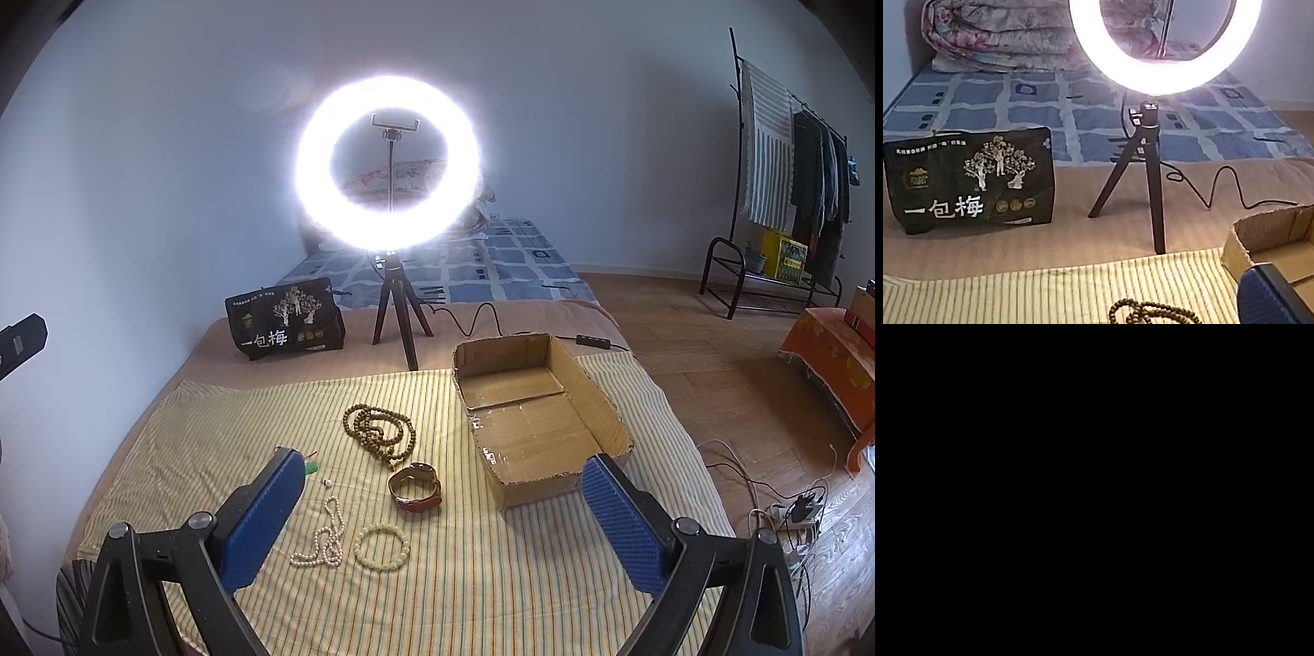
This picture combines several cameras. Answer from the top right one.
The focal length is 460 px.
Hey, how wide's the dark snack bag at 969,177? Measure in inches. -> 5.1 inches.
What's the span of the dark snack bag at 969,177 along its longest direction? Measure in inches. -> 9.2 inches.
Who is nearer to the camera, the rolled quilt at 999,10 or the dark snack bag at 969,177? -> The dark snack bag.
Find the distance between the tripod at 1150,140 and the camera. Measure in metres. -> 0.606 metres.
